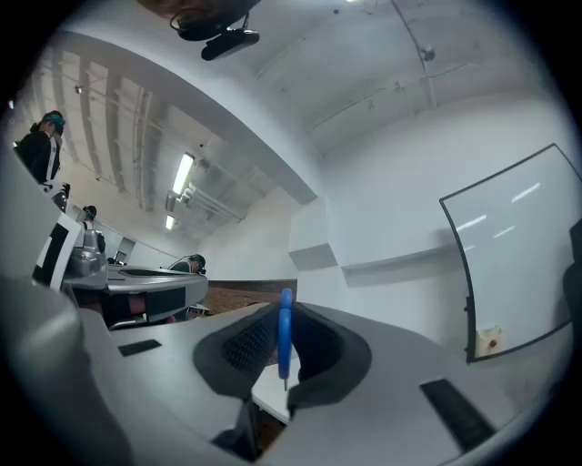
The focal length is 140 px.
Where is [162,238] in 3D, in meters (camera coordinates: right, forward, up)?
(-4.762, 3.997, -0.143)

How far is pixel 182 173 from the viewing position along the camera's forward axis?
73.34 inches

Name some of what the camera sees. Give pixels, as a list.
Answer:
- whiteboard (518,256)
- scissors (284,341)

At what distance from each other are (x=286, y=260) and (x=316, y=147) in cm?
159.2

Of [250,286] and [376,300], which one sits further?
[250,286]

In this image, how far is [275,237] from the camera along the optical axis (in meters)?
1.822

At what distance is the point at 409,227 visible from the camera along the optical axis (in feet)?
2.584

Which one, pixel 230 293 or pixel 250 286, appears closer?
pixel 250 286

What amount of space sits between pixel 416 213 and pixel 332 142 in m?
1.451

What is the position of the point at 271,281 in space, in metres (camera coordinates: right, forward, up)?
(-0.245, 1.690, -0.608)

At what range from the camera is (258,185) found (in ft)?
7.958

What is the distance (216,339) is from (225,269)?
2.695 metres

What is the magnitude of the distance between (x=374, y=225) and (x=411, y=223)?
10.98 inches

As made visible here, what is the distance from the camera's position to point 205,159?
67.96 inches

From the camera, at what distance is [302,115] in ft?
4.920

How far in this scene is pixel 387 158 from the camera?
3.645ft

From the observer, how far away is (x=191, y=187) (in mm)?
2096

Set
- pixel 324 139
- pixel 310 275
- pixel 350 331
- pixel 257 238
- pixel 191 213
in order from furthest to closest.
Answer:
pixel 191 213, pixel 257 238, pixel 324 139, pixel 310 275, pixel 350 331
